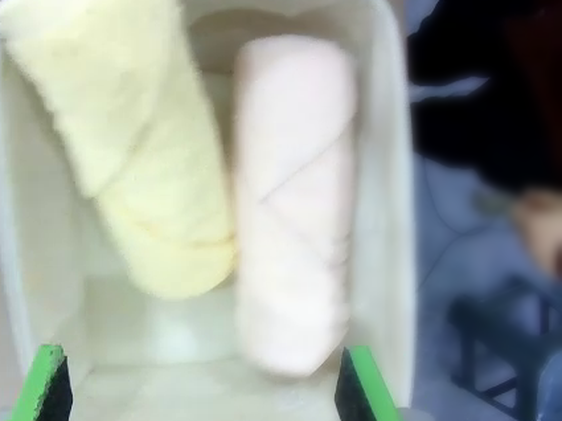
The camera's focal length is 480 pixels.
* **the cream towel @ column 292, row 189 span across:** 7 cm.
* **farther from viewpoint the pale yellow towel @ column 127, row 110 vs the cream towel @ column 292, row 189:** The cream towel.
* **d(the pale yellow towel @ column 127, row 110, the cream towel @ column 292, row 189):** 11 cm.
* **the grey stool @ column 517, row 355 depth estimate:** 110 cm.
